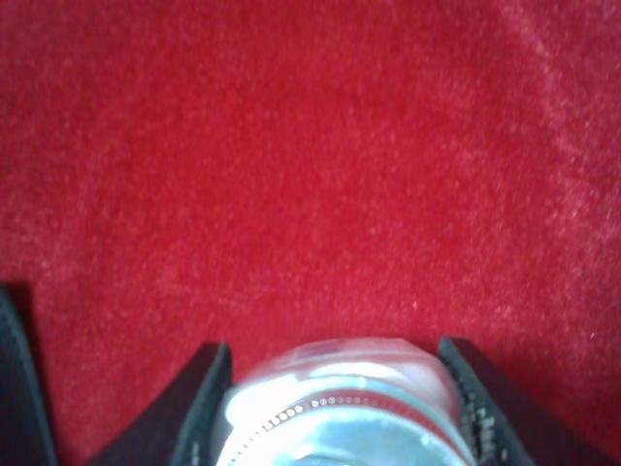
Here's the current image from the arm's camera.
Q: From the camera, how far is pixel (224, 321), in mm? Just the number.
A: 167
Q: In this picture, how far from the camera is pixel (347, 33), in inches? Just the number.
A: 6.2
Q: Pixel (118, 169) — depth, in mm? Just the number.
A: 161
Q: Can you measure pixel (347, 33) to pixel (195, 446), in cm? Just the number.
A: 11.4
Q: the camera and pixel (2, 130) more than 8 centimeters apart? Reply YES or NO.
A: YES.
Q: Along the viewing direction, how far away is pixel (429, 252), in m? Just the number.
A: 0.165
